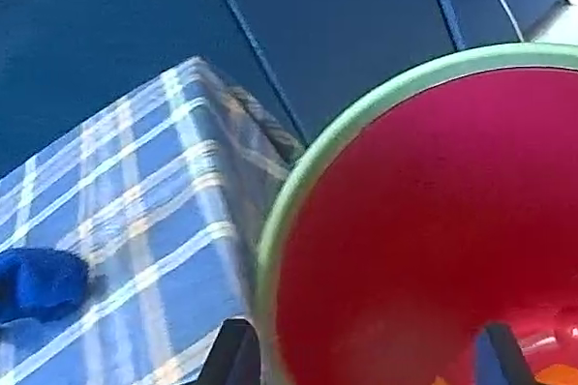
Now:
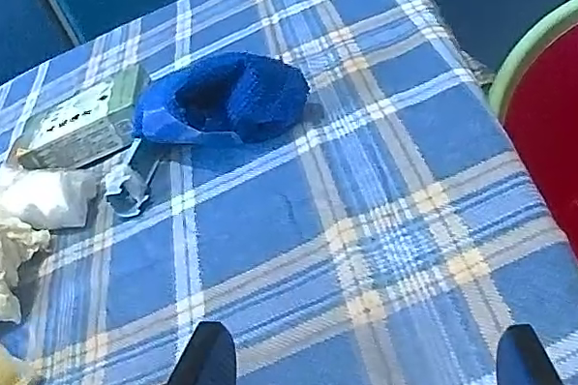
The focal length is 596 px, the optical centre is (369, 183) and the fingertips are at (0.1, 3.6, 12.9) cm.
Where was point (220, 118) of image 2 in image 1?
[14, 309]
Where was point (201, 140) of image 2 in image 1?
[11, 325]
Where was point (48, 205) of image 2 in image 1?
out of view
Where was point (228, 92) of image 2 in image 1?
[15, 285]
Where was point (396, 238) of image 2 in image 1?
out of view
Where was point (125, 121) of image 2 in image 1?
out of view
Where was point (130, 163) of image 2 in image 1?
out of view
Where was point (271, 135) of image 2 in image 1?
[66, 313]
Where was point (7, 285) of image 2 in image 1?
out of view
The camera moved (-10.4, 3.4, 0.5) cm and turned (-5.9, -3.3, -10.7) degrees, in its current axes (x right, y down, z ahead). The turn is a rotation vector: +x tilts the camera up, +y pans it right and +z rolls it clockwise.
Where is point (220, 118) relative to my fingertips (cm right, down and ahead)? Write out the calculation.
Match in image 1: (14, 309)
Lens distortion: too large to triangulate
Depth ≈ 27.1 cm
Right of the camera ≈ -7.0 cm
Down from the camera ≈ -3.0 cm
Offset = (right, down, depth) - fingertips = (-7.0, -3.0, 27.1) - (0.1, 3.6, 12.9) = (-7.1, -6.6, 14.2) cm
Would the fingertips close on that exact spot? no
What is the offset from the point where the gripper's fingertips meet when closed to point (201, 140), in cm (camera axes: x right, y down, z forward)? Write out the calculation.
Match in image 1: (11, 325)
Lens distortion: too large to triangulate
Depth ≈ 28.7 cm
Right of the camera ≈ -8.3 cm
Down from the camera ≈ -2.1 cm
Offset = (right, down, depth) - fingertips = (-8.3, -2.1, 28.7) - (0.1, 3.6, 12.9) = (-8.4, -5.7, 15.8) cm
Would the fingertips close on that exact spot? no
